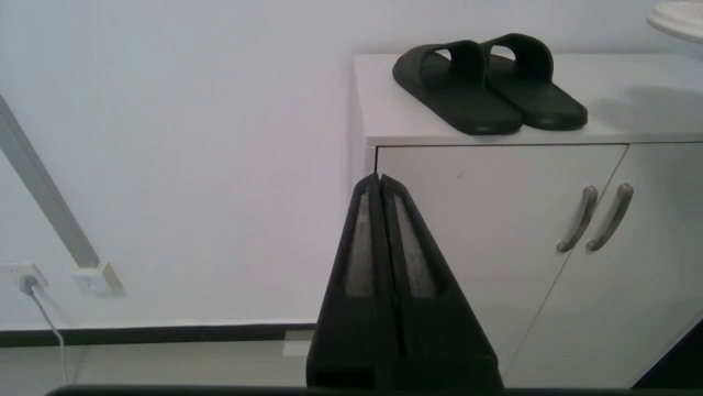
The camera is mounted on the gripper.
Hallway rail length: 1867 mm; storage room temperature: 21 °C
(1) How far is the point at (655, 283) away from the black slippers at (490, 80) (cm)?
Solution: 30.0
(2) Does the black slippers at (490, 80) sit beyond the 80 centimeters mark from the camera? (yes/no)
Solution: No.
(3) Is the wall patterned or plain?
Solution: The wall is plain, with no printed pattern.
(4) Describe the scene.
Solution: A dark gripper points toward a white cabinet that stands against a pale wall. A pair of black slippers rests on top of the cabinet, near the edge of a white object. On the left, a white cable is plugged into a wall socket.
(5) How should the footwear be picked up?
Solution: Gently, by the strap.
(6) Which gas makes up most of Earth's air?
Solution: Nitrogen
(7) depth from camera for the point at (109, 131)
In cm, please.
Solution: 49.1
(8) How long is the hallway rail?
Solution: The hallway rail is 1867 mm long.
